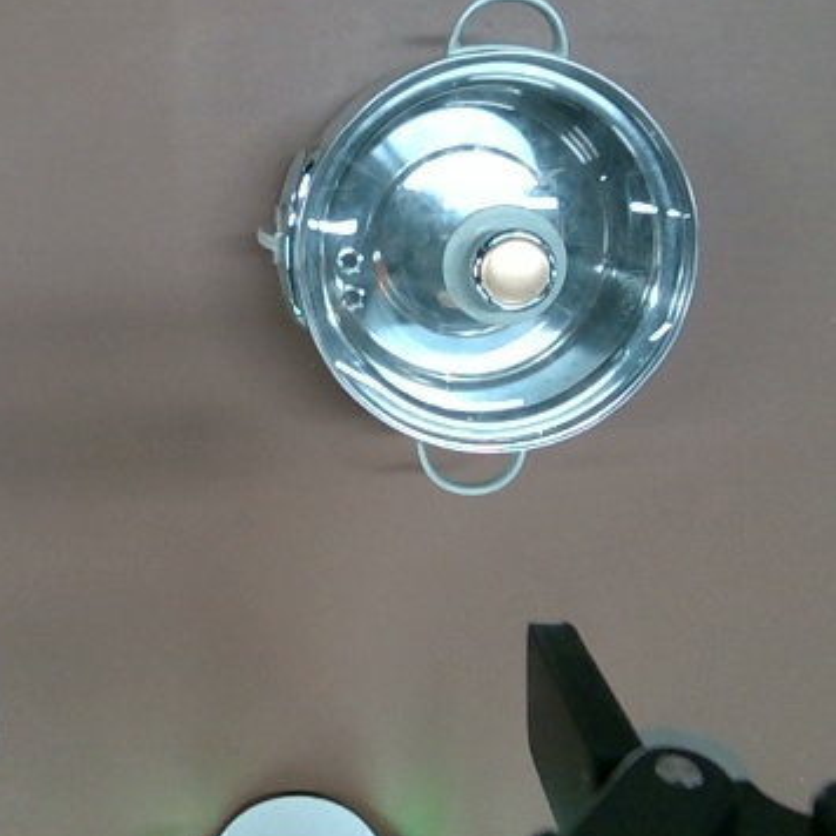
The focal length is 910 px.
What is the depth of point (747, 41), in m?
0.654
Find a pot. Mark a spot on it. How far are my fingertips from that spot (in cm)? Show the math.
Where the fingertips would meet: at (260, 642), depth ~ 16.4 cm
Pot: at (480, 238), depth ~ 50.4 cm
Ahead = object depth - fingertip depth = 50.4 - 16.4 = 34.0 cm
Right of the fingertips ~ 9.9 cm
Down from the fingertips ~ -10.0 cm
Distance = sqrt(ahead**2 + right**2 + down**2) = sqrt(34.0**2 + 9.9**2 + (-10.0)**2) = 36.8 cm
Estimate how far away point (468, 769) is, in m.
0.749
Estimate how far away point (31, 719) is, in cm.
73.5
